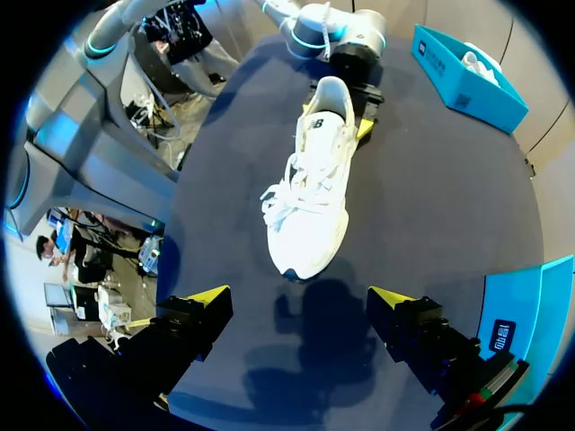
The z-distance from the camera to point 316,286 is 0.26 m.
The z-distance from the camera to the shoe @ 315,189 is 0.23 m.
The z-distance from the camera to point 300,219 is 0.22 m.
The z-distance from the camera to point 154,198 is 0.56 m.
